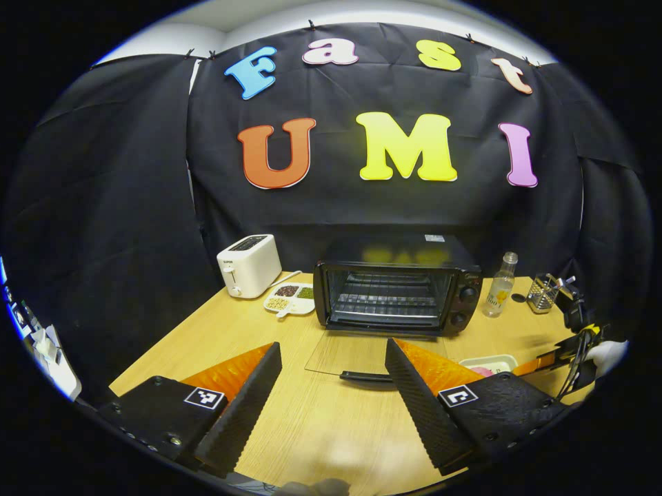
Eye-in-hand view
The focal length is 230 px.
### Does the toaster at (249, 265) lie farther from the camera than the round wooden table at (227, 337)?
Yep

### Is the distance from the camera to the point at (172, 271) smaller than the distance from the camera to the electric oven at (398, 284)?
Nope

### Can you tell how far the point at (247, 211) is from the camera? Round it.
~78 cm

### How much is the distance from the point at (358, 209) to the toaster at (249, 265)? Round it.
~40 cm

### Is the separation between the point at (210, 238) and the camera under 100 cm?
Yep

